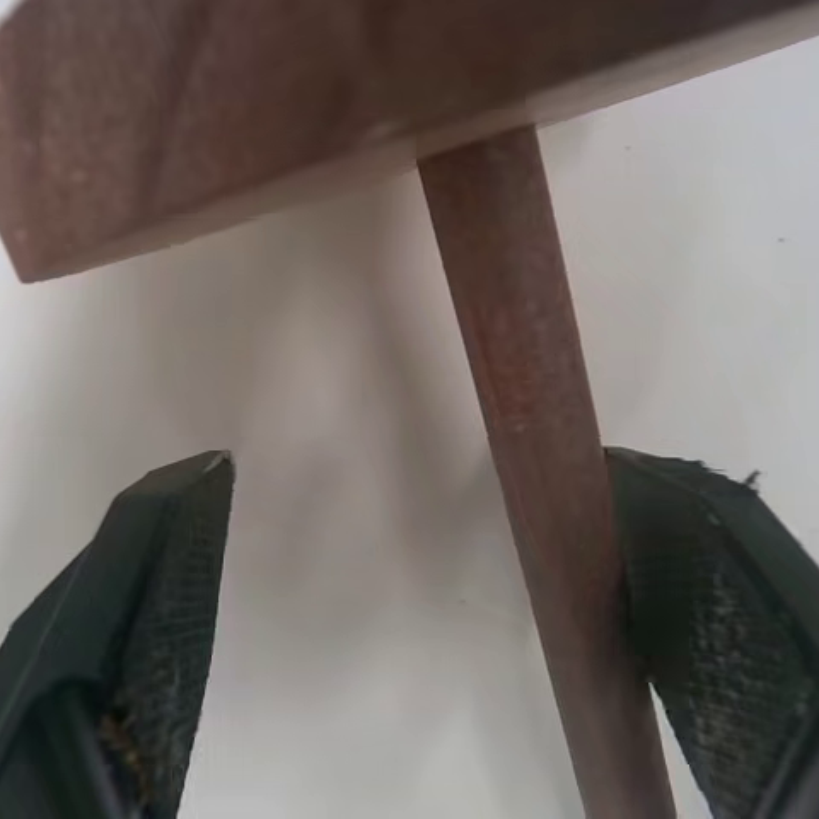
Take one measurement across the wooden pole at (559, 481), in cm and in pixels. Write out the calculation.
Physical size ≈ 1.3 cm
Endpoints: (503, 494), (606, 471)
Size in the image = √((606 - 503)² + (494 - 471)²) = 106 px
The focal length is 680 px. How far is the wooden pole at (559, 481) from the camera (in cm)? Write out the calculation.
Distance = focal length · physical size / size in the image = 680 · 1.3 / 106 = 8.3 cm
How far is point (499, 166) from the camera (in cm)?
7.0
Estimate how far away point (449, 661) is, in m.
0.13
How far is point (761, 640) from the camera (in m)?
0.06
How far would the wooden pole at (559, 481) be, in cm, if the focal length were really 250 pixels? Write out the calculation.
Distance = focal length · physical size / size in the image = 250 · 1.3 / 106 = 3.1 cm
